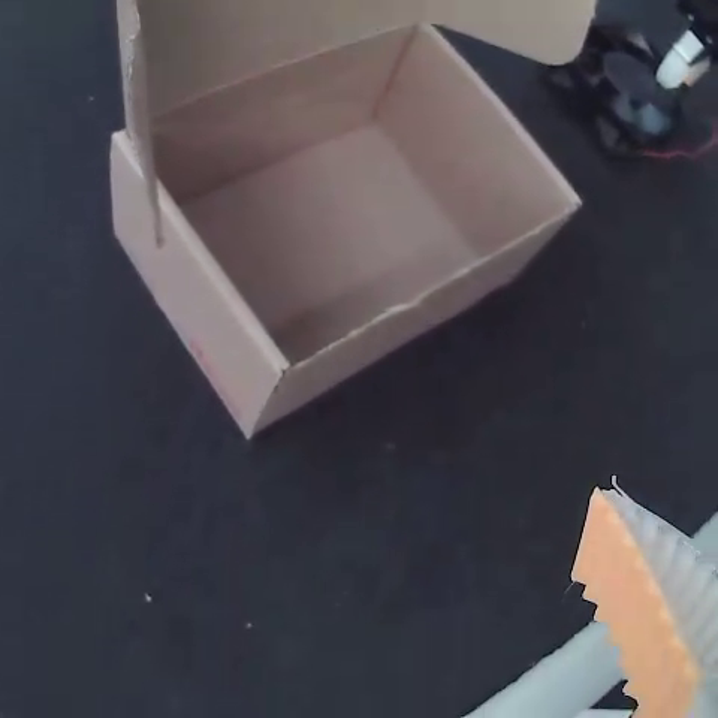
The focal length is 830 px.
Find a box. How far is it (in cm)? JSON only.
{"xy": [358, 225], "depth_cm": 43.1}
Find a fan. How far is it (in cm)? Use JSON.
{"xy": [637, 96], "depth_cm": 46.5}
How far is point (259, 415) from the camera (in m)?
0.350
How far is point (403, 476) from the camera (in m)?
0.391
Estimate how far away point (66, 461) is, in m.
0.365
